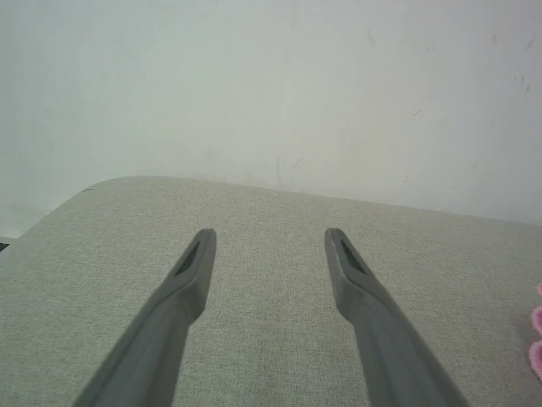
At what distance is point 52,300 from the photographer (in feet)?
0.752

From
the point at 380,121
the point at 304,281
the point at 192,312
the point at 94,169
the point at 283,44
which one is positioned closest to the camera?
the point at 192,312

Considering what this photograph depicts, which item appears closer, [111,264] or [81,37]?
[111,264]

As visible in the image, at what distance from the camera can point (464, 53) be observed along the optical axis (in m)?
0.437

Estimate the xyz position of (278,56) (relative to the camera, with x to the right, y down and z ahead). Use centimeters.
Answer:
(1.1, -24.8, 46.4)

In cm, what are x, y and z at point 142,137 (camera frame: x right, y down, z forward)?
(-25.6, -13.2, 56.0)

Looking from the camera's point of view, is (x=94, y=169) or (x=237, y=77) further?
(x=94, y=169)

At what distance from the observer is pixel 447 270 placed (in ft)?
0.933

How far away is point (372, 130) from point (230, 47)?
29.4 centimetres

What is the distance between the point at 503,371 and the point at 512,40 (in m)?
0.501

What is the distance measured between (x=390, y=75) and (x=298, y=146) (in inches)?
7.98

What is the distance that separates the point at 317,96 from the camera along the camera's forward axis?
49.3 centimetres

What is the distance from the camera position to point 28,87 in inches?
20.53

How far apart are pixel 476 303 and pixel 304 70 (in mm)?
412

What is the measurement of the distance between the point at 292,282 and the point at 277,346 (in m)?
0.062

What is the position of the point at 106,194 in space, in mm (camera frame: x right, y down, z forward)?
(-228, -12, 393)

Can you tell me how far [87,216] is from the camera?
0.339 meters

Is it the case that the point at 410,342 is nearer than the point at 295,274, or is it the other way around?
the point at 410,342

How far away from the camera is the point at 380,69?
1.512 ft

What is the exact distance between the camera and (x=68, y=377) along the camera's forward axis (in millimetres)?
179

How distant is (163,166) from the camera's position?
1.943ft

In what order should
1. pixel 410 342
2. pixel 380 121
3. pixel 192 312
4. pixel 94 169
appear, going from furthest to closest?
pixel 94 169, pixel 380 121, pixel 192 312, pixel 410 342

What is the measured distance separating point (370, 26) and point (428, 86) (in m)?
0.144
